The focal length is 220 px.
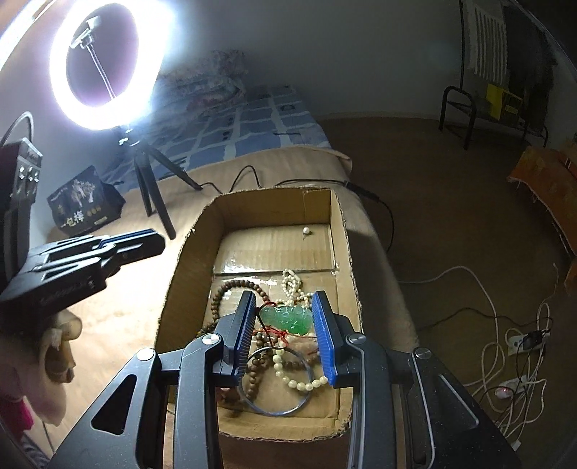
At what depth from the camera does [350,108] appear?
4.402ft

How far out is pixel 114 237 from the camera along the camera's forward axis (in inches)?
5.52

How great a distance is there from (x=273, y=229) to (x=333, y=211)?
0.09m

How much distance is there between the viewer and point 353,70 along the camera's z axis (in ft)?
3.66

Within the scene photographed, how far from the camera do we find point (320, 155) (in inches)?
17.79

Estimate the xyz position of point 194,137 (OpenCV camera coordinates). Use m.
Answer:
(-0.338, -0.386, 0.731)

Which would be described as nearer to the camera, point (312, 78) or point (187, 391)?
point (187, 391)

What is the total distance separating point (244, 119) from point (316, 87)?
2.680 ft

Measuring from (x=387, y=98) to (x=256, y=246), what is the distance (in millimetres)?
1620

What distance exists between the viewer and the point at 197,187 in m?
0.44

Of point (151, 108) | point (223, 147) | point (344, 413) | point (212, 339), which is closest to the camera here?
point (212, 339)

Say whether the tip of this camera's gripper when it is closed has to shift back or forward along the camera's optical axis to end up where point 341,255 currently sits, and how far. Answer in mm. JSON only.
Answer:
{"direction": "forward", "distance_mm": 99}

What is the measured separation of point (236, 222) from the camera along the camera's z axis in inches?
12.48

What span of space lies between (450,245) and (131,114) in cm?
91.7

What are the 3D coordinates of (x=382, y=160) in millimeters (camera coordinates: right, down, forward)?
(496, -400, 995)

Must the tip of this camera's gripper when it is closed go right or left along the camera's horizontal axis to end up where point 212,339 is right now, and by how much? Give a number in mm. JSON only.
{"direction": "left", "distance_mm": 28}

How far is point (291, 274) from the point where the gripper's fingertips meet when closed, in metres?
0.13

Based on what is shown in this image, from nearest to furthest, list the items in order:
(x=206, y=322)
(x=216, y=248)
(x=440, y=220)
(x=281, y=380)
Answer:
(x=281, y=380) < (x=206, y=322) < (x=216, y=248) < (x=440, y=220)

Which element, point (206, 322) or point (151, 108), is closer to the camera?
point (206, 322)

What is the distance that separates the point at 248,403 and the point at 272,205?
0.24 metres

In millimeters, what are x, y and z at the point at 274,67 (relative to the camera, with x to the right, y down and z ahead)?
(-59, -1098, 1100)

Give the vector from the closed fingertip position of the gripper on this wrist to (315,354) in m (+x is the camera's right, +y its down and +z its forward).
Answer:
(0.030, 0.074, 0.064)

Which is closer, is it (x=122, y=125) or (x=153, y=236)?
(x=153, y=236)

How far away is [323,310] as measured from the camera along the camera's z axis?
0.10 meters

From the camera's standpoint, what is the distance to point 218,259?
0.949ft

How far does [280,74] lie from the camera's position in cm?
114.3

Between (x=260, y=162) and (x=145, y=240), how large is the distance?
14.04 inches
